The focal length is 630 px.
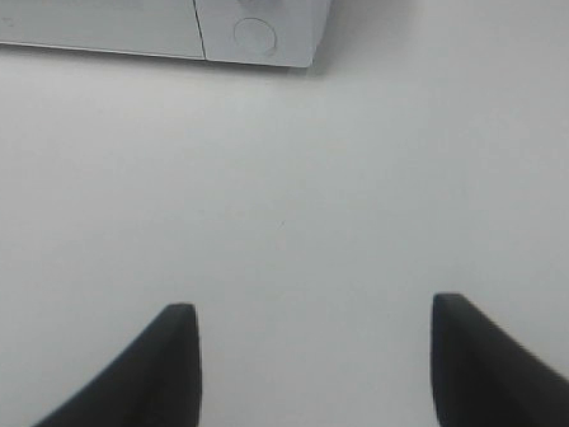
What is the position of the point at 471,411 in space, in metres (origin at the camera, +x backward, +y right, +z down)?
(-0.097, 0.028, 0.030)

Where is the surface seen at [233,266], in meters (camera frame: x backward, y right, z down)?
(-0.425, -0.034, 0.035)

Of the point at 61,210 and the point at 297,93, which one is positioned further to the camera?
the point at 297,93

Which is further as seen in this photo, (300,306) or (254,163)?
(254,163)

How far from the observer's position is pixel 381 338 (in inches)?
15.16

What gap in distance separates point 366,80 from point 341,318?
229mm

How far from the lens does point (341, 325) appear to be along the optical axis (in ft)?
1.286

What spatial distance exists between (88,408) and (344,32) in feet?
1.768

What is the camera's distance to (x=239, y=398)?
1.209ft

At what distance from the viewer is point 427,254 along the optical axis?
0.421 meters

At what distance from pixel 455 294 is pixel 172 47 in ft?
1.016

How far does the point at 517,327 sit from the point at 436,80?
0.233 meters

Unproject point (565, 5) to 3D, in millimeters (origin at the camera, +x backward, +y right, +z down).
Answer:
(-588, 266, -197)

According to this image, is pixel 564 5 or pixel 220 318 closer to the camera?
pixel 220 318

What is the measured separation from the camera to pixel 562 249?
0.417 meters

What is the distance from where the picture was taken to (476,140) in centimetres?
48.4

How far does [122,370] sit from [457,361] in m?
0.052

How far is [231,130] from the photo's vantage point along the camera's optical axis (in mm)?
505

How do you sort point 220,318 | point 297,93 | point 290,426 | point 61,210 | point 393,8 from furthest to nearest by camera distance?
point 393,8
point 297,93
point 61,210
point 220,318
point 290,426

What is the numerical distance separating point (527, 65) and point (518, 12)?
80mm

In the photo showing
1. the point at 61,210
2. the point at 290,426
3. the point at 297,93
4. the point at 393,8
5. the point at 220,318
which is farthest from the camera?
the point at 393,8

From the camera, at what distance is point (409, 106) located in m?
0.512

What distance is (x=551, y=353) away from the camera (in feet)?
1.222
